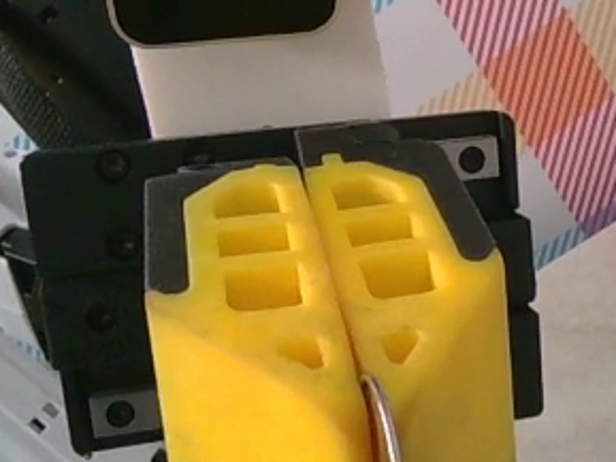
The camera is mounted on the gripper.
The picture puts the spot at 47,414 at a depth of 46 centimetres.
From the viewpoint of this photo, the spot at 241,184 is 14 centimetres away.
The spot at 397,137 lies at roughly 17 centimetres from the camera.
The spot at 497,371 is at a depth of 11 centimetres.
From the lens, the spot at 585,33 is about 69 centimetres away.
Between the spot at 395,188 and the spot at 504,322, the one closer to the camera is the spot at 504,322.
